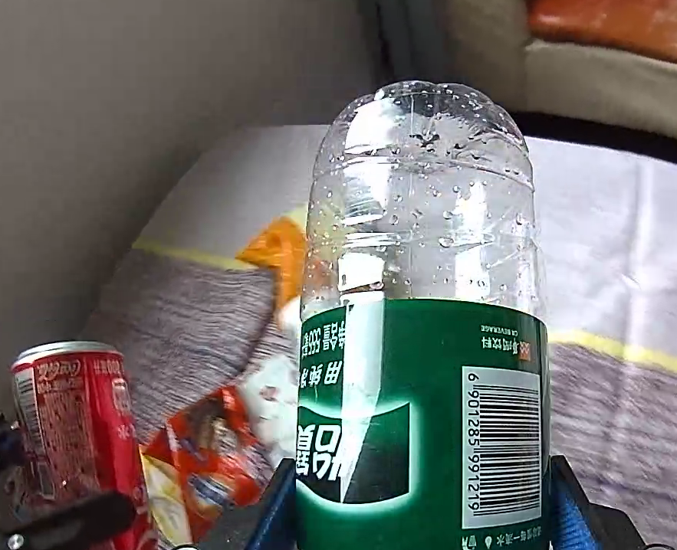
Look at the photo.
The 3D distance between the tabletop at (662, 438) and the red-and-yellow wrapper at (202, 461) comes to 27.7 cm.
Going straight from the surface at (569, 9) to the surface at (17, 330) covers 110.0 cm.
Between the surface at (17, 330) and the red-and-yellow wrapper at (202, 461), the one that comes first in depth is the red-and-yellow wrapper at (202, 461).
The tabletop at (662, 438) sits 21.3 cm from the camera.
